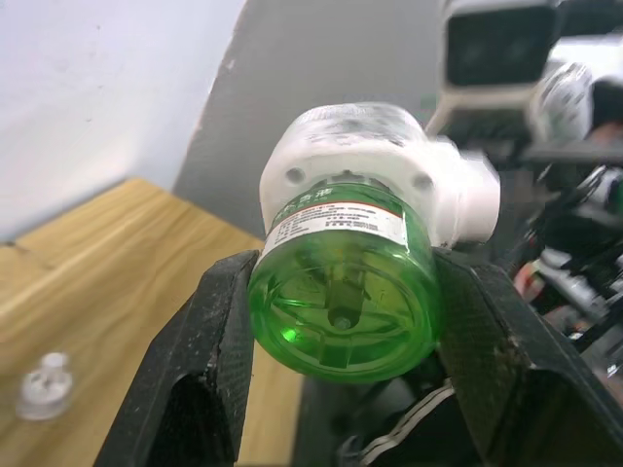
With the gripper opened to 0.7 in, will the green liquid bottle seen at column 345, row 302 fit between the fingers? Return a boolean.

false

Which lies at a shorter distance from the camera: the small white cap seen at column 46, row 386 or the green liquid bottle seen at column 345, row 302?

the green liquid bottle

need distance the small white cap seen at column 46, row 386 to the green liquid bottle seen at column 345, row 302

9.2 in

